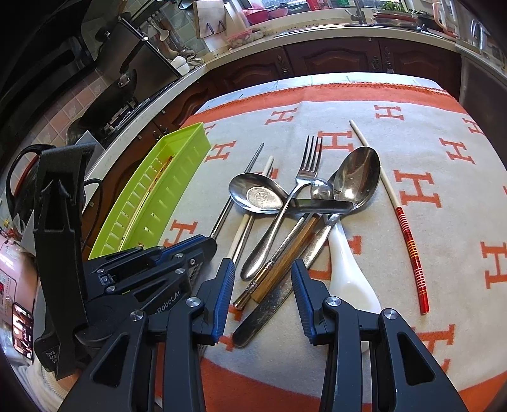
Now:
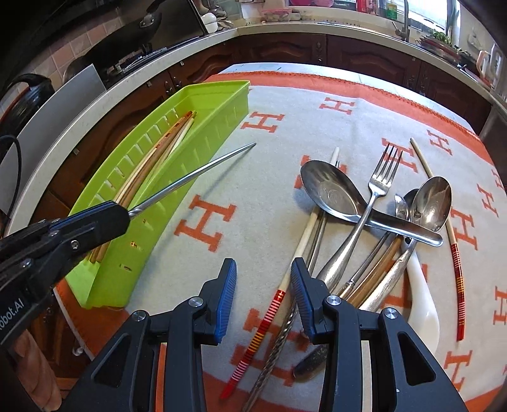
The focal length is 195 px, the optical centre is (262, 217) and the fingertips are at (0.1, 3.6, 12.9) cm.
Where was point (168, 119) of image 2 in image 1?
[154, 167]
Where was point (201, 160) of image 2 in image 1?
[175, 194]
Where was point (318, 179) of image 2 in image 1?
[245, 189]
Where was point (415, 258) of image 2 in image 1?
[338, 231]
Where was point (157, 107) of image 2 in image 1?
[144, 159]
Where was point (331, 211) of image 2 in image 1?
[256, 209]
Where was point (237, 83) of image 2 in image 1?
[194, 127]
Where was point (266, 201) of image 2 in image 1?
[215, 214]
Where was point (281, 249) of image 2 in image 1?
[223, 246]
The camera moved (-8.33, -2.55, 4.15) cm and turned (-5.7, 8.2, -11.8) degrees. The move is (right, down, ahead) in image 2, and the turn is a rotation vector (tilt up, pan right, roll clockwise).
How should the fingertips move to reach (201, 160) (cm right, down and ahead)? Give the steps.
Same point in image 1: (175, 194)
Lens distortion: too large to triangulate
Depth by eye ≈ 18.8 cm
Right of the camera ≈ -6.3 cm
Down from the camera ≈ -5.9 cm
From the fingertips = (right, down, depth) - fingertips = (-6.3, -5.9, 18.8) - (0.1, 3.6, 12.9) = (-6.4, -9.5, 5.9) cm
Between the fingers? no
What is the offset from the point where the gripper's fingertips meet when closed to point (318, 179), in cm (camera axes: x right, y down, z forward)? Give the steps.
Same point in image 1: (245, 189)
Lens distortion: small
Corrected for the turn = (245, 189) rotated by (5.7, -8.2, 11.8) degrees = (224, 162)
Parallax in x = 224 - 318 = -94 px
Pixels from centre = 224 - 262 = -38 px
Depth = (focal length × move right - pixels from centre × move ahead) / parallax = (195 × (-8.33) - (-38) × 4.15) / (-94) = (-1624.35 - (-157.7)) / (-94) = -1466.65 / (-94) = 15.6 cm
Right of the camera ≈ 4.7 cm
Down from the camera ≈ -3.1 cm
From the fingertips = (right, down, depth) - fingertips = (4.7, -3.1, 15.6) - (0.1, 3.6, 12.9) = (4.6, -6.7, 2.7) cm
Between the fingers? no
